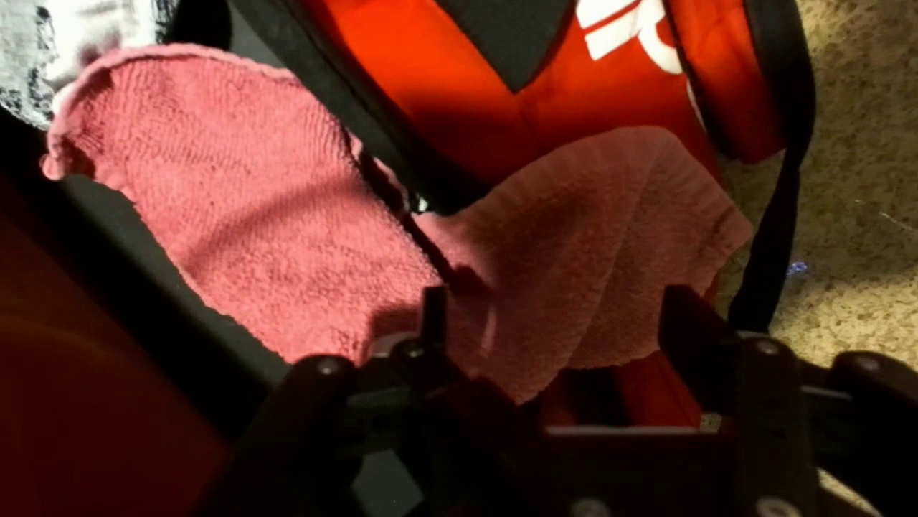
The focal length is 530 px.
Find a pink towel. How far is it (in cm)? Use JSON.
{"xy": [265, 201], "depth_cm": 18.8}
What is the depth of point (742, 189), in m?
0.252
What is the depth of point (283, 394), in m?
0.103
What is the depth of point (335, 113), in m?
0.135
